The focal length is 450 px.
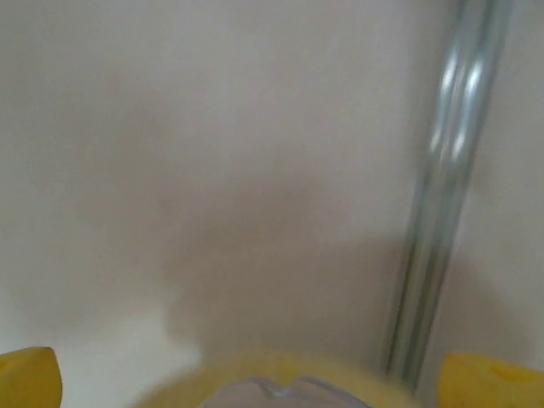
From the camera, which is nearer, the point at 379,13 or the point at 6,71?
the point at 6,71

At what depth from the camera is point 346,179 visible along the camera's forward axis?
41.7cm

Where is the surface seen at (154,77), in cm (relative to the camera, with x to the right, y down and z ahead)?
(-8.5, -9.1, 31.8)

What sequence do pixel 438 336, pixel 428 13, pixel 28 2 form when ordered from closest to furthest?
pixel 28 2 → pixel 428 13 → pixel 438 336

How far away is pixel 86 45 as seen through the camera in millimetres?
292

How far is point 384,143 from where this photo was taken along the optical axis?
411 mm

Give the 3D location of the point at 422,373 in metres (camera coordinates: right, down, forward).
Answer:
(0.174, 0.197, 0.528)

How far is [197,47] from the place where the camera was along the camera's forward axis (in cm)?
31.7

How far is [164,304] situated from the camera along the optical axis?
42.1cm

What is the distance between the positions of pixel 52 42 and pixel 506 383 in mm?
310

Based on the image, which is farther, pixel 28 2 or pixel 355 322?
pixel 355 322

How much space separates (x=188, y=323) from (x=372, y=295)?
20.3 cm

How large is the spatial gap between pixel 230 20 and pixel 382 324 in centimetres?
37.9

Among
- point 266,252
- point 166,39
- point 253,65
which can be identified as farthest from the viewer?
point 266,252

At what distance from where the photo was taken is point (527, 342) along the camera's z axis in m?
0.380

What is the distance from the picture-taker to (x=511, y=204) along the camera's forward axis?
37.9 cm

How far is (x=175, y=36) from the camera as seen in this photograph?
30.9 cm

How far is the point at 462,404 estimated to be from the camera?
8.6 cm

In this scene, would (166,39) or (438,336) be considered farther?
(438,336)

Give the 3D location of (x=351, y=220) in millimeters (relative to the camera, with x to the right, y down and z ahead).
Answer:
(78, 16, 442)

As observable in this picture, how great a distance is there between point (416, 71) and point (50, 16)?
28.7 cm

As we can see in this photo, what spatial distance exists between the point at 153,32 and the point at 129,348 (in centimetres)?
29.8

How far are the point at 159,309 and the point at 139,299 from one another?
0.023 metres
